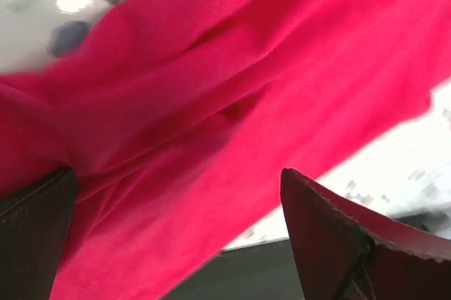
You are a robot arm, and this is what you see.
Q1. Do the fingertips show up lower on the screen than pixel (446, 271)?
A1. no

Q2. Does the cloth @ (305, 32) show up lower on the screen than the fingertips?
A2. no

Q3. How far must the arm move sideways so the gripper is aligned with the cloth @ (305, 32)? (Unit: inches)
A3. 2.3 to the right

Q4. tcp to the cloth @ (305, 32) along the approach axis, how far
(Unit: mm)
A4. 56

